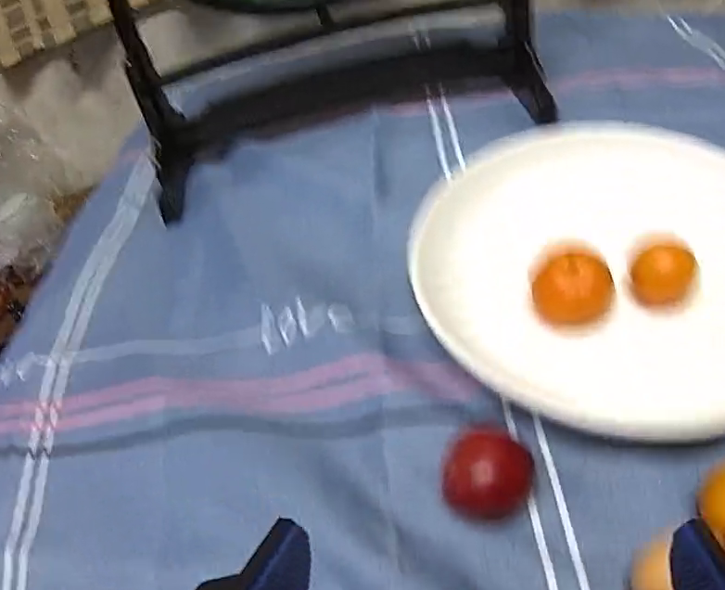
The distance from the camera to the spot at (592,478) is 9.3 in.
Of the spot at (32,152) and the spot at (172,196), nearest the camera position is the spot at (172,196).
In camera coordinates, the spot at (565,163) has a depth of 14.9 in.
